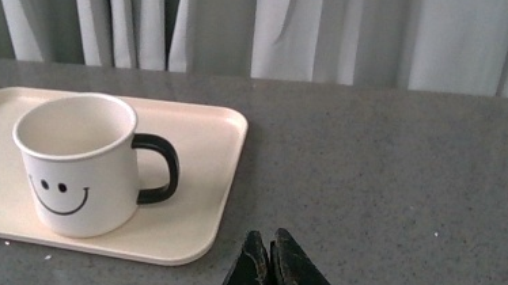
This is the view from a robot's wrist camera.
If the mug slid sideways at a constant speed, which way, right or left, would get it out of the photo later? -> right
Taking max over x of the image's centre point and the mug, which would be picked, the centre or the object? -> the centre
